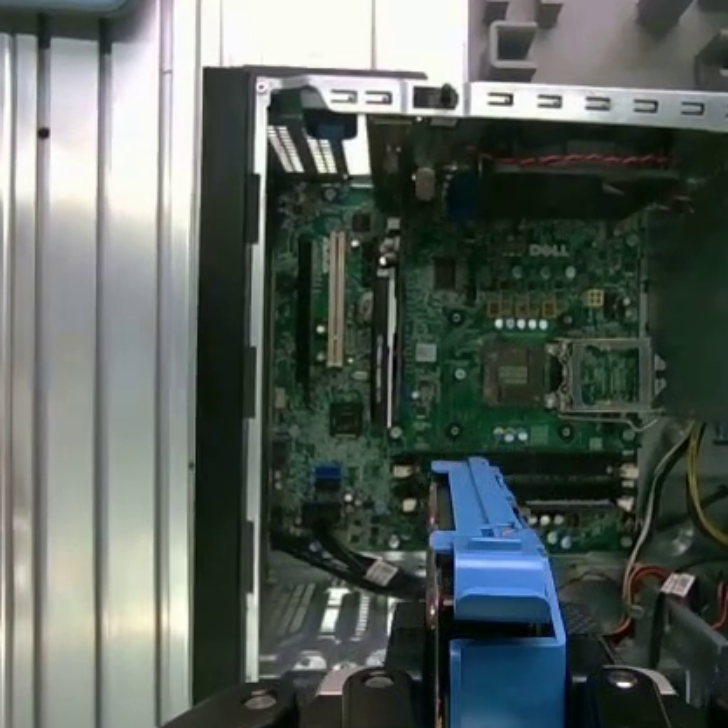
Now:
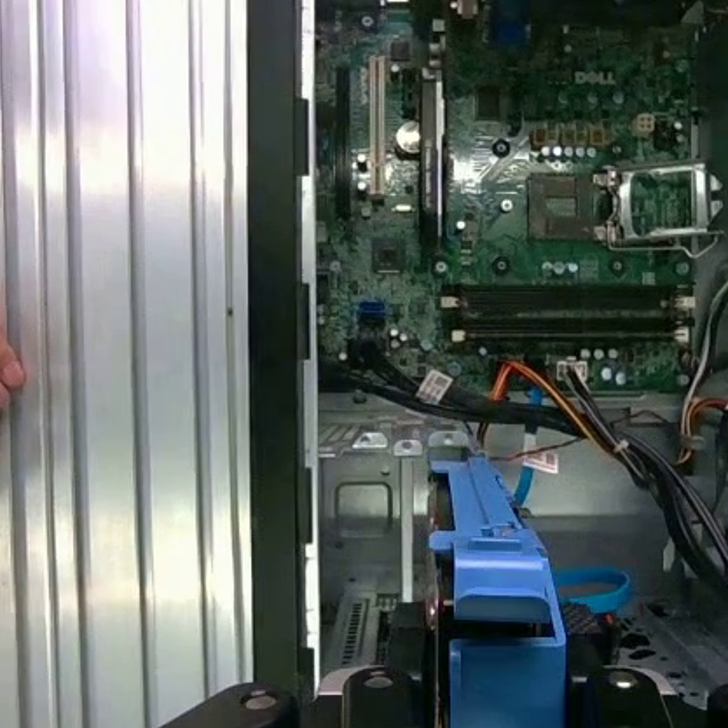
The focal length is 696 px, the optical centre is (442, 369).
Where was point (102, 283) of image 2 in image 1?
[66, 436]
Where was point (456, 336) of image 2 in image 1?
[407, 505]
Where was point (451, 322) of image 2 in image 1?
[402, 491]
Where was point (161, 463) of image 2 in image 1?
[120, 612]
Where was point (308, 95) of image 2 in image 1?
[256, 342]
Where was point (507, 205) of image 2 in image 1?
[460, 373]
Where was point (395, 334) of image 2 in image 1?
[349, 499]
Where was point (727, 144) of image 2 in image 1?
[670, 326]
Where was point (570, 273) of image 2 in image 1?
[520, 439]
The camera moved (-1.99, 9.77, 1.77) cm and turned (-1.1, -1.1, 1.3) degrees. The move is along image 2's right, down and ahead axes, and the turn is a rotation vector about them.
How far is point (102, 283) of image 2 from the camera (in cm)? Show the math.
Match in image 1: (66, 436)
Lens distortion: small
Corrected for the turn = (66, 436) rotated by (1.1, 1.1, -1.3) degrees = (85, 430)
Disparity in y = 430 - 283 = 147 px
Pixels from centre = 430 - 369 = 61 px
Depth = (focal length * move down - pixels from centre * move ahead) / disparity = (696 * 9.77 - 61 * 1.77) / 147 = (6799.92 - 107.97) / 147 = 6691.95 / 147 = 45.5 cm
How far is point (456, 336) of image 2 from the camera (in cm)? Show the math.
Match in image 1: (407, 505)
Lens distortion: small
Corrected for the turn = (407, 505) rotated by (1.1, 1.1, -1.3) degrees = (423, 492)
Disparity in y = 492 - 336 = 156 px
Pixels from centre = 492 - 369 = 123 px
Depth = (focal length * move down - pixels from centre * move ahead) / disparity = (696 * 9.77 - 123 * 1.77) / 156 = (6799.92 - 217.71) / 156 = 6582.21 / 156 = 42.2 cm
